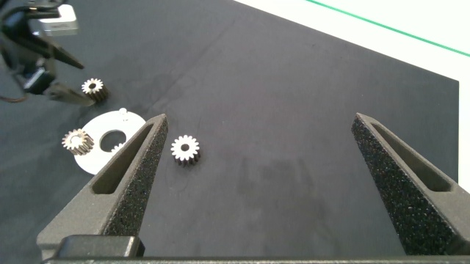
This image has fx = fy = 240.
For the larger gear near (93, 88) to reach the smaller gear near (186, 153), which vertical direction in the image does it need to move? -> Down.
Horizontal direction for moving the larger gear near (93, 88) to the smaller gear near (186, 153)? (left/right) -> Right.
In terms of width, is the smaller gear near (186, 153) larger than 0.11 m? Yes or no? -> No.
